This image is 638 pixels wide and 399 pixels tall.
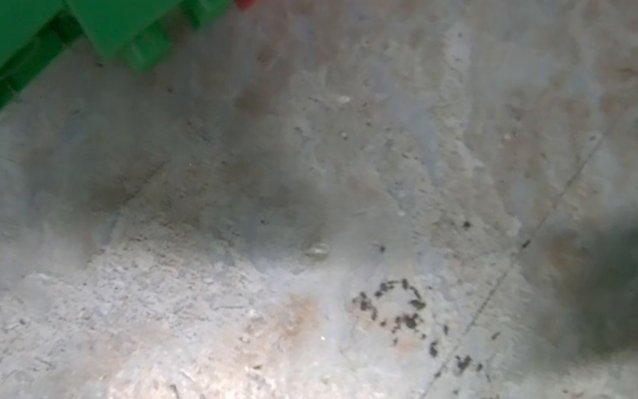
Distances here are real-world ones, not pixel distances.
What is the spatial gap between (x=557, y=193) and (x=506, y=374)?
2.07 inches

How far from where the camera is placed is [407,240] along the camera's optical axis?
147 mm

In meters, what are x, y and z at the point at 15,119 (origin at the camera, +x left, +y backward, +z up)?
(0.075, -0.112, 0.019)

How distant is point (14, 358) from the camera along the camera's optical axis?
12.2cm

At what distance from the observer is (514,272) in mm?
158

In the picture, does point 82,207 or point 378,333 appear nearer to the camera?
point 82,207

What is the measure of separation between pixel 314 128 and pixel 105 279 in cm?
6.7

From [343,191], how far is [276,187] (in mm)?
18

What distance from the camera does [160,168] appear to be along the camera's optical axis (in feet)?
0.41

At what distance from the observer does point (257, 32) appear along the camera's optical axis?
0.410 ft

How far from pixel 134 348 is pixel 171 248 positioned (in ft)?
0.10

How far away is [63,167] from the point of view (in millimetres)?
117

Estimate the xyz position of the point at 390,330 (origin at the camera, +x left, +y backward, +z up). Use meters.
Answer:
(-0.019, -0.151, -0.036)

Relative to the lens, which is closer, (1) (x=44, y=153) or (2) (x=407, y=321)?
(1) (x=44, y=153)

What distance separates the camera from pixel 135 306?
12.9 cm

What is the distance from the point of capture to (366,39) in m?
0.13

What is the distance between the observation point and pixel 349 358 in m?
0.15

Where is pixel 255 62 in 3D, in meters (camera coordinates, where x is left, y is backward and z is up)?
(0.017, -0.126, 0.032)

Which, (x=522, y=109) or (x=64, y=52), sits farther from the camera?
(x=522, y=109)

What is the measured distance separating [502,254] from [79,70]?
125mm
